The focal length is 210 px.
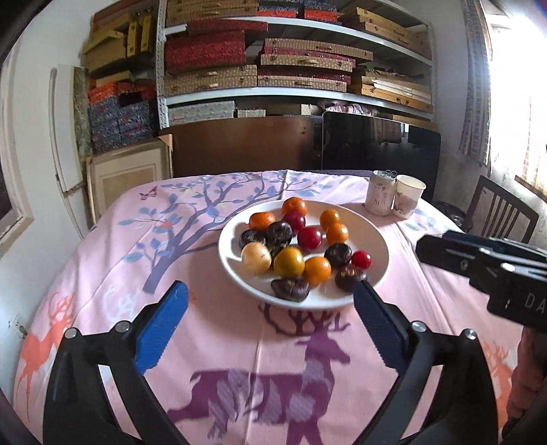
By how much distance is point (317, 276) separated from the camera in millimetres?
249

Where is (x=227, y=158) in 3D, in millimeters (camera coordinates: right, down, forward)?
(-243, -378, 1135)

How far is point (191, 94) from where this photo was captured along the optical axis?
0.951 m

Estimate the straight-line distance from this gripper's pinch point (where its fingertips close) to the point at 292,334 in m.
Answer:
0.121

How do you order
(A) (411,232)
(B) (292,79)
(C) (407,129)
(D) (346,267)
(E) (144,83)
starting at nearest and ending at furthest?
(D) (346,267) < (A) (411,232) < (B) (292,79) < (C) (407,129) < (E) (144,83)

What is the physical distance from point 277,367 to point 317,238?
19.1 centimetres

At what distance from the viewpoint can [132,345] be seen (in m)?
0.058

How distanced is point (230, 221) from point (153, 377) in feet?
0.841

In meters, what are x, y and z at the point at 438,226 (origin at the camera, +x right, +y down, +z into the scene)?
(0.383, 0.003, 0.367)

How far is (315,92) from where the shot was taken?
1.030 m

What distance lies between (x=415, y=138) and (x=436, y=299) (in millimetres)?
1318

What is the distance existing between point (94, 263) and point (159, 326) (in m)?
0.327

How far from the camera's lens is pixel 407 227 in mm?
379

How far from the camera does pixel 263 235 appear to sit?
0.326 metres

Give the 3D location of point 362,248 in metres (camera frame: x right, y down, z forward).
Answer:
(0.151, 0.038, 0.323)

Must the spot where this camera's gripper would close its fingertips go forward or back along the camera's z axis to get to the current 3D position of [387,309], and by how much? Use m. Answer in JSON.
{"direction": "back", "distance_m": 0.052}

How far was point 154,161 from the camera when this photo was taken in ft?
3.363

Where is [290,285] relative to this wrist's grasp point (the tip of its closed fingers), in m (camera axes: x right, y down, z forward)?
(0.022, 0.032, 0.098)

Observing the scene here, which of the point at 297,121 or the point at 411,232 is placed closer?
the point at 411,232

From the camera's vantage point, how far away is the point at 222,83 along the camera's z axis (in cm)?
93.1

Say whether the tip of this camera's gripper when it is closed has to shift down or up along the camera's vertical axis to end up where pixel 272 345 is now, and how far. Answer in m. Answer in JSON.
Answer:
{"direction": "down", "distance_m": 0.094}

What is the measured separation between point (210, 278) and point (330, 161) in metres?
1.048

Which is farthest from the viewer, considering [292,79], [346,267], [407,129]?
[407,129]

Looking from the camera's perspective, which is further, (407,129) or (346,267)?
(407,129)

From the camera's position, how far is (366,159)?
113.5 cm

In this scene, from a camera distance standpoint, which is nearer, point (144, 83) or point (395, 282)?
point (395, 282)

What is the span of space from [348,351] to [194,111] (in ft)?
4.174
